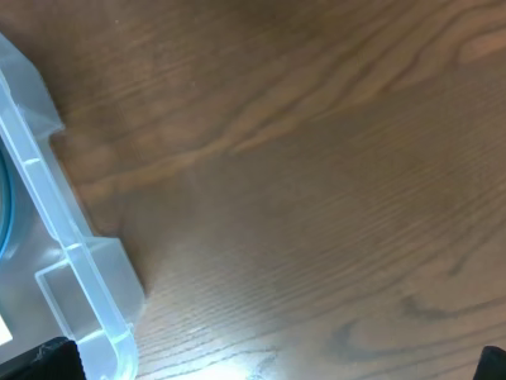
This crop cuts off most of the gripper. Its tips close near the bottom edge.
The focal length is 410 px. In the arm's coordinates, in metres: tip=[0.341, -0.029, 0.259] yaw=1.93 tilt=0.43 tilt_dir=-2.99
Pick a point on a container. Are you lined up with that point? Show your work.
Container: pixel (63, 285)
Where the gripper would land: (245, 262)
Offset right in the picture ~ -0.152 m
Offset up in the picture ~ -0.018 m
Picture right, in the arm's axes = (cos(yaw), sin(yaw)) = (cos(1.93), sin(1.93)) = (-0.352, 0.936)
Picture up, in the arm's axes = (-sin(yaw), cos(yaw)) = (-0.936, -0.352)
Move = offset right * picture right + offset up * picture up = -0.152 * (-0.352, 0.936) + (-0.018) * (-0.936, -0.352) = (0.070, -0.136) m
Goal = tip + move = (0.341, -0.029) + (0.070, -0.136) = (0.411, -0.165) m
Distance to move = sqrt(0.070**2 + (-0.136)**2) = 0.153 m
Lined up (within 0.02 m)? 0.153 >= 0.02, so no
